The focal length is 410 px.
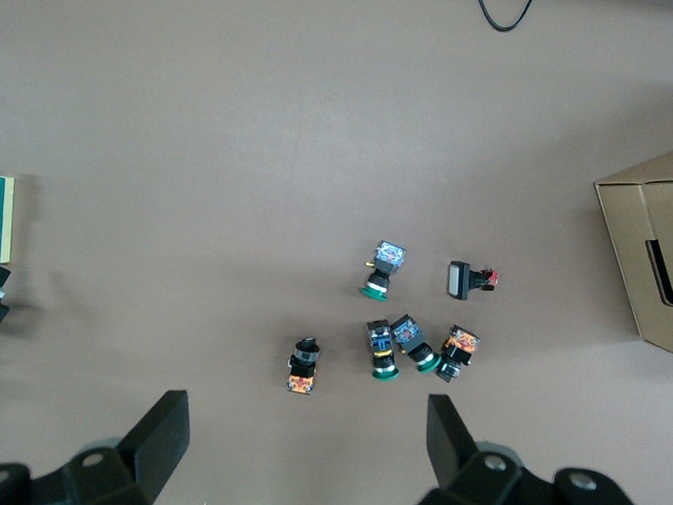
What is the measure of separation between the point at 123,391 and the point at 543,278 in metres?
0.64

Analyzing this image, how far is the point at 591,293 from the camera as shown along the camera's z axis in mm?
586

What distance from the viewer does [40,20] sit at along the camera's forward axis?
53.5 cm

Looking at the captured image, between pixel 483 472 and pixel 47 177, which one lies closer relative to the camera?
pixel 483 472

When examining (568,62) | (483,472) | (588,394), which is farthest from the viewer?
(588,394)

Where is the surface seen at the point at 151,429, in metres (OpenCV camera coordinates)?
(-0.056, 0.053, 0.122)

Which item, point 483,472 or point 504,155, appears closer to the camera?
point 483,472

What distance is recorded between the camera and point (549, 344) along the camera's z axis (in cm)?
59.6

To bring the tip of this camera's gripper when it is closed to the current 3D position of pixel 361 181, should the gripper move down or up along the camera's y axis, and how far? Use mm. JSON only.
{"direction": "up", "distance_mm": 160}

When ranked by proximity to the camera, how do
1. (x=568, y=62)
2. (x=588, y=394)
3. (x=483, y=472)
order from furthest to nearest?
(x=588, y=394)
(x=568, y=62)
(x=483, y=472)

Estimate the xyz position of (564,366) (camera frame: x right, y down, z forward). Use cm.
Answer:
(33.4, 16.7, 60.0)

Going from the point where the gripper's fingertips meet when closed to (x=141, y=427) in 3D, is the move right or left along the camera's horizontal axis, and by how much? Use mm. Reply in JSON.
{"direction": "left", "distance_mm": 49}

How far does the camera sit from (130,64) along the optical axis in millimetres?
543

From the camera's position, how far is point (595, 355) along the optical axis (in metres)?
0.60

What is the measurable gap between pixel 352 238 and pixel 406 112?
0.614ft

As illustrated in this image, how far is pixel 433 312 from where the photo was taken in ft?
1.93

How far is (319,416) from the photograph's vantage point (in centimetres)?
60.8

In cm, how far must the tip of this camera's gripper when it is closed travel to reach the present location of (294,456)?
51.9

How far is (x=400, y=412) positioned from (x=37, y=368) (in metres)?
0.54

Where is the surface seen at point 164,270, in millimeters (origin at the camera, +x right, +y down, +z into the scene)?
(-249, 24, 578)

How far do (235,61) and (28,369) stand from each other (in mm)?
538

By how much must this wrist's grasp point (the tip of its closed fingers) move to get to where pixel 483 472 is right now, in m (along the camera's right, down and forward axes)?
(0.047, -0.005, -0.063)

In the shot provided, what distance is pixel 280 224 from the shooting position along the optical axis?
57.1cm

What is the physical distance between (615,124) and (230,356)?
633 mm

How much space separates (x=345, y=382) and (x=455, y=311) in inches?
7.56

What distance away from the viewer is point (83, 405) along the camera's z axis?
604 mm

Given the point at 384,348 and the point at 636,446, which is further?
the point at 636,446
